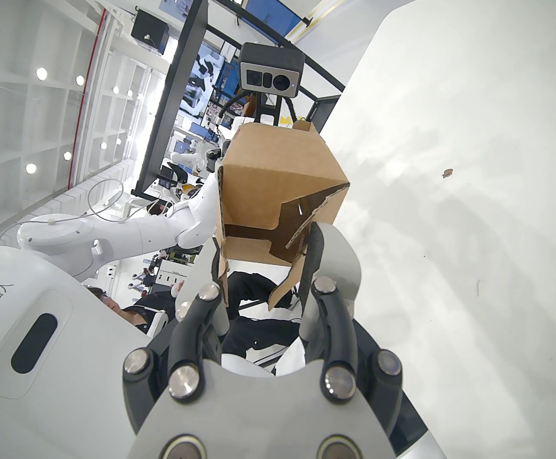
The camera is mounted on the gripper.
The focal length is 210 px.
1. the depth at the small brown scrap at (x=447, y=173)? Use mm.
That's 273 mm.
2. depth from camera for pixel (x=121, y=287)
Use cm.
The depth is 372.0 cm.
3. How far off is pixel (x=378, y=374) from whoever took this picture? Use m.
About 0.063 m from the camera.
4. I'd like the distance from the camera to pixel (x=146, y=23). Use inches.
Close to 92.1 in.
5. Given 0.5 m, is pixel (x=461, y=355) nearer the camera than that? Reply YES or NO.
YES
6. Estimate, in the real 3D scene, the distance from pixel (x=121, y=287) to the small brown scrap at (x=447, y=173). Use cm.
Close to 469.8 cm.
